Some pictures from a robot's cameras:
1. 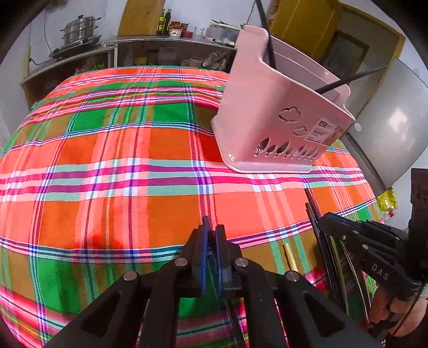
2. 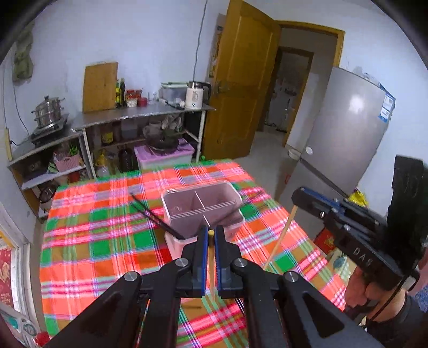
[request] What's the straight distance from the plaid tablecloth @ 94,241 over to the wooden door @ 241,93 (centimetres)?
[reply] Close to 178.6 centimeters.
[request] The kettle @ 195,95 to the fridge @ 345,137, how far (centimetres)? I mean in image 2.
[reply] Estimated: 116.1 centimeters.
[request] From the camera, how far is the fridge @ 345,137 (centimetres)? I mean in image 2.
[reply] Somewhere near 76.1 centimeters.
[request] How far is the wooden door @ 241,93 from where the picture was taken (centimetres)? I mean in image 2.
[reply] Maybe 155.2 centimeters.
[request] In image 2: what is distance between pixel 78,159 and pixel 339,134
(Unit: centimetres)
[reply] About 182.0 centimeters.
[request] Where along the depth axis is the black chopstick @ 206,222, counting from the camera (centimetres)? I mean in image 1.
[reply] It's 13.0 centimeters away.
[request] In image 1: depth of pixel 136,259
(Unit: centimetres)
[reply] It's about 10.1 centimeters away.
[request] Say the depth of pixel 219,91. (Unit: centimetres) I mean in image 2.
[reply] The camera is 139.2 centimeters from pixel 219,91.
